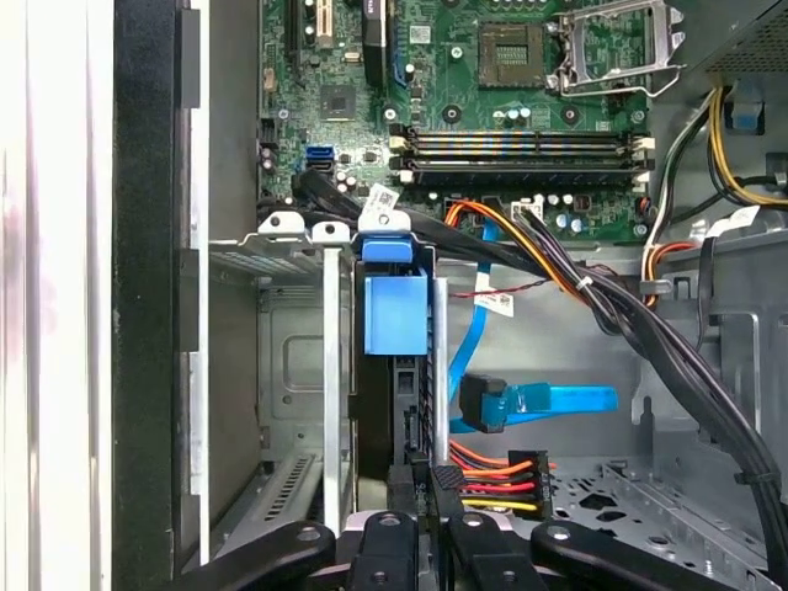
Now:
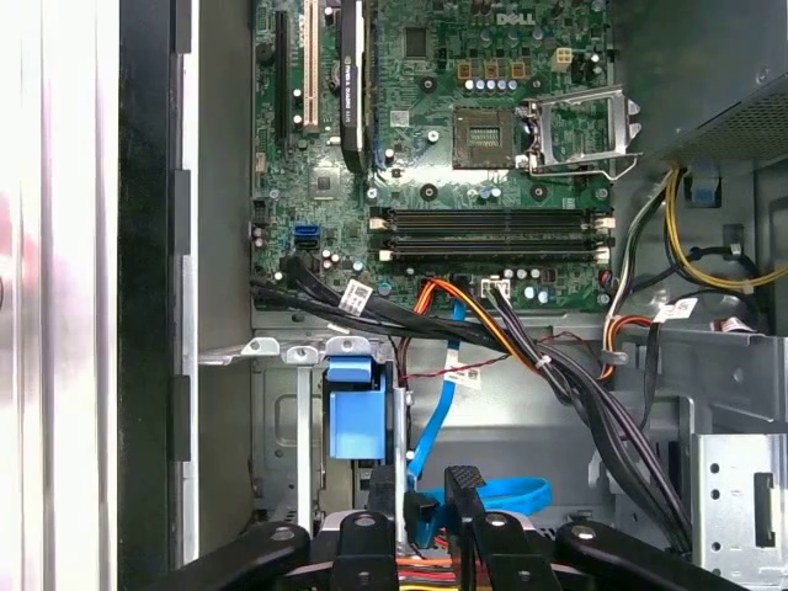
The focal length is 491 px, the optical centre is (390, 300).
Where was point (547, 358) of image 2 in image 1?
[588, 280]
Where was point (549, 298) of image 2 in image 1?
[582, 228]
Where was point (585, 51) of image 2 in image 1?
out of view
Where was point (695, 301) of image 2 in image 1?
[756, 208]
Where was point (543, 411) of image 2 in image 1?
[574, 354]
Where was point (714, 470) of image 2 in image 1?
out of view
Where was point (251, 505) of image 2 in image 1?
[258, 456]
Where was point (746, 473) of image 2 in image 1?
out of view
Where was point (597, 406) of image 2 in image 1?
[651, 327]
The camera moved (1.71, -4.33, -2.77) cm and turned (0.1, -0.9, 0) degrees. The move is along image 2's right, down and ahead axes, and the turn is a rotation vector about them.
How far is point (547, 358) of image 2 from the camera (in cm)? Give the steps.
Same point in image 1: (588, 280)
Lens distortion: small
Corrected for the turn = (588, 280) rotated by (-0.1, 0.9, 0) degrees = (597, 281)
Parallax in y = 281 − 358 = -77 px
Pixels from centre = 281 − 300 = -19 px
Depth = (focal length × move down − pixels from centre × move ahead) / parallax = (491 × (-4.33) − (-19) × (-2.77)) / (-77) = (-2126.03 − 52.63) / (-77) = -2178.66 / (-77) = 28.3 cm
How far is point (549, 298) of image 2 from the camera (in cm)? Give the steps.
Same point in image 1: (582, 228)
Lens distortion: small
Corrected for the turn = (582, 228) rotated by (-0.1, 0.9, 0) degrees = (591, 228)
Parallax in y = 228 − 298 = -70 px
Pixels from centre = 228 − 300 = -72 px
Depth = (focal length × move down − pixels from centre × move ahead) / parallax = (491 × (-4.33) − (-72) × (-2.77)) / (-70) = (-2126.03 − 199.44) / (-70) = -2325.47 / (-70) = 33.2 cm
